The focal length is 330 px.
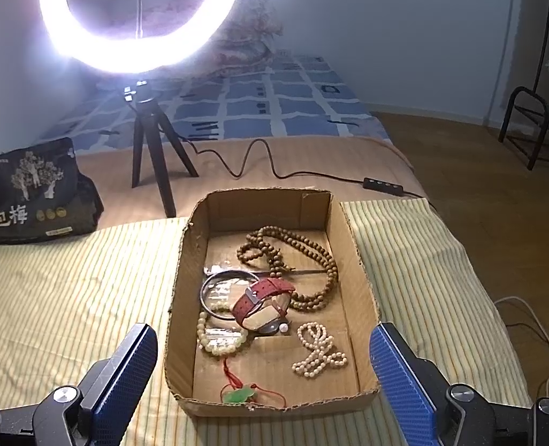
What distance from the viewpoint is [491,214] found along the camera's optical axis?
1.051 m

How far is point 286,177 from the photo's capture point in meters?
0.558

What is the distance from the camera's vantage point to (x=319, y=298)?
344mm

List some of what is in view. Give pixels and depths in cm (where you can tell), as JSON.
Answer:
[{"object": "striped cloth", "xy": [19, 311], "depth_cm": 32.2}, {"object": "cardboard box", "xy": [351, 253], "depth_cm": 33.9}, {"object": "metal bangle", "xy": [209, 284]}]

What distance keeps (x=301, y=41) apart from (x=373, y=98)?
0.517 metres

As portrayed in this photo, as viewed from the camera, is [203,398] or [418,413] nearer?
[418,413]

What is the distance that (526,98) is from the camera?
1472mm

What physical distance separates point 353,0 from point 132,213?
1.555 metres

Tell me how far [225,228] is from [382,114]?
5.240 feet

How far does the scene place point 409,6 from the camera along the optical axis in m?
1.362

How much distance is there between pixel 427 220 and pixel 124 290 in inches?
17.05

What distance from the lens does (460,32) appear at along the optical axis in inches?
55.86

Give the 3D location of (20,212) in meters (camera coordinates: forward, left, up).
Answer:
(0.397, 0.390, 0.021)

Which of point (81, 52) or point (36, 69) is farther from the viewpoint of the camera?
point (36, 69)

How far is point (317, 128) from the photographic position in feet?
2.455

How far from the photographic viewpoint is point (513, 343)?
2.087 feet

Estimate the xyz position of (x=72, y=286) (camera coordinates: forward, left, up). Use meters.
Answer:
(0.362, 0.260, -0.079)

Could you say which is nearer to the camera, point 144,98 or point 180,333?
point 180,333
